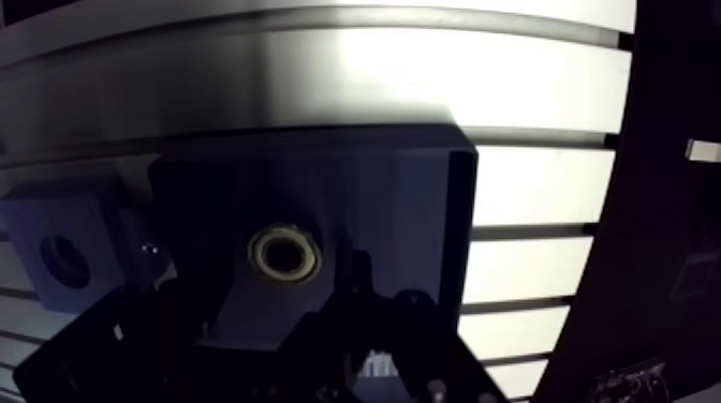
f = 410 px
does the surface at (678, 285) sit further than 26 inches away from the lens
Answer in JSON.
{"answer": true}
how far away is the surface at (246, 150) from the camera in this shot
Answer in inches. Answer in JSON.
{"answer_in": 6}
How far is the surface at (550, 178) from where the picture was taken, in inches? Answer in JSON.
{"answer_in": 7}
